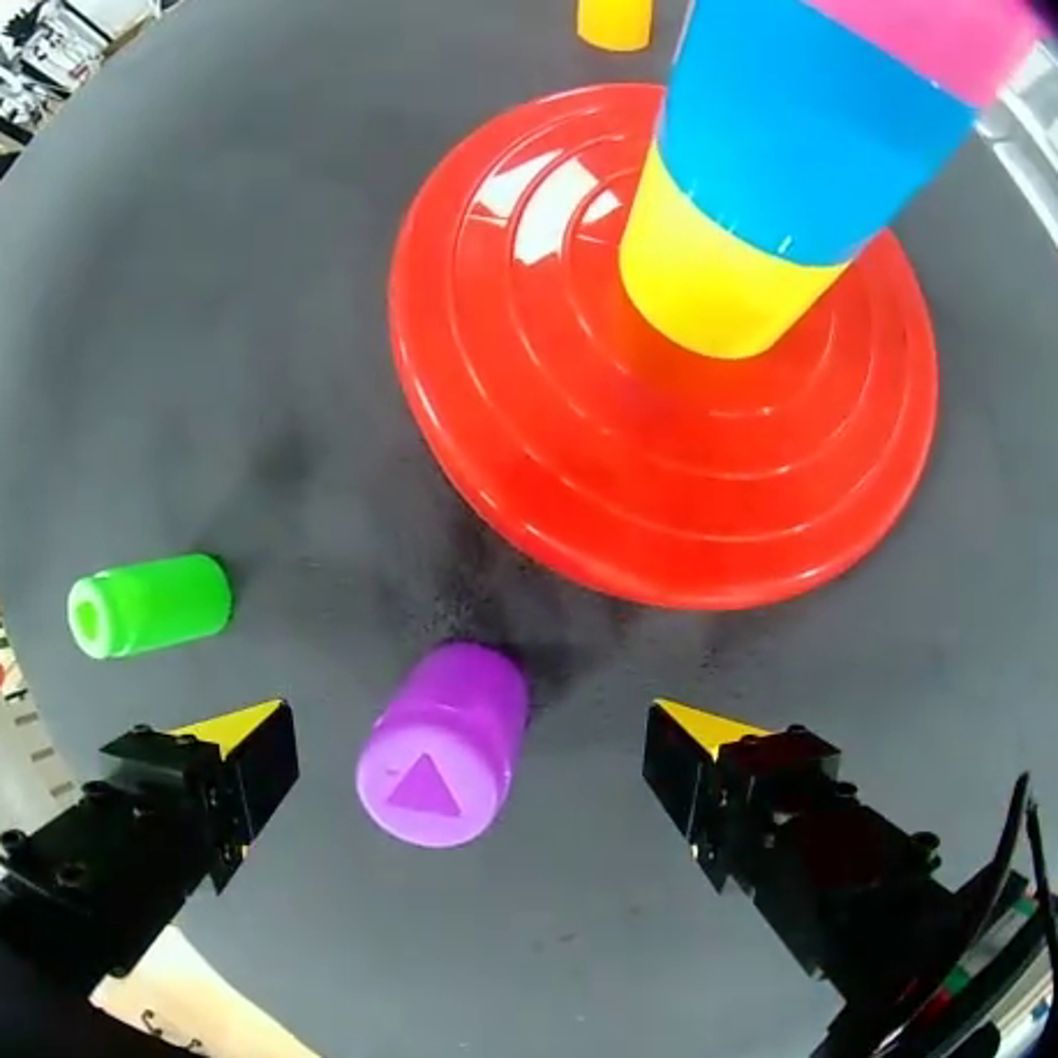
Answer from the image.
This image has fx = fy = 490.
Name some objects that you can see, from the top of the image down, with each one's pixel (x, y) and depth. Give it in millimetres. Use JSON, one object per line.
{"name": "yellow plastic cup", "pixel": [712, 294], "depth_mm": 79}
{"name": "red round plate", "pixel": [629, 463], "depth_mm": 105}
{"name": "green plastic cup", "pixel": [151, 606], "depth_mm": 113}
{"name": "purple plastic cup", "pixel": [435, 770], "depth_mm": 83}

